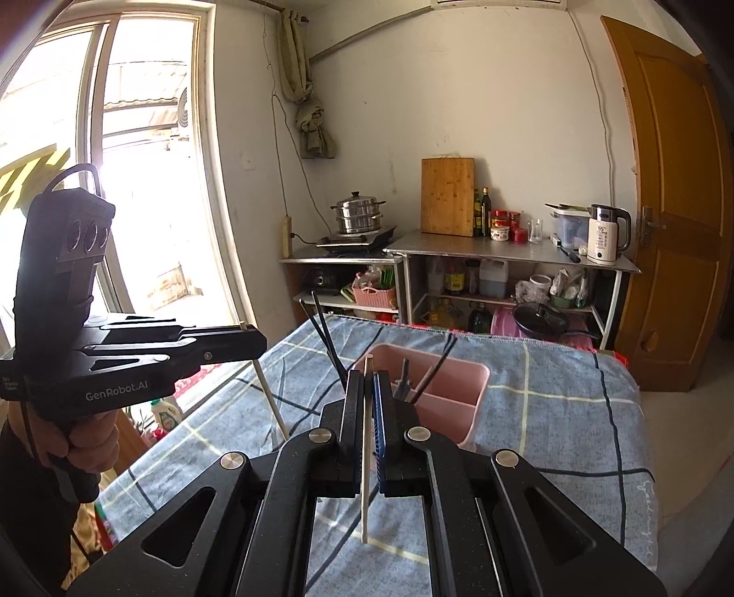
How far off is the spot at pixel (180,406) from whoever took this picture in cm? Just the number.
126

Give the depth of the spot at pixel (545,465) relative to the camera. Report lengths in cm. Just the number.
27

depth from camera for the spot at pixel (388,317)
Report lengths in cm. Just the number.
166

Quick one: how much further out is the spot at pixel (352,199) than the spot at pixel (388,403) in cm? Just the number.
132

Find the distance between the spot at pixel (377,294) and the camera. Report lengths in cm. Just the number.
139

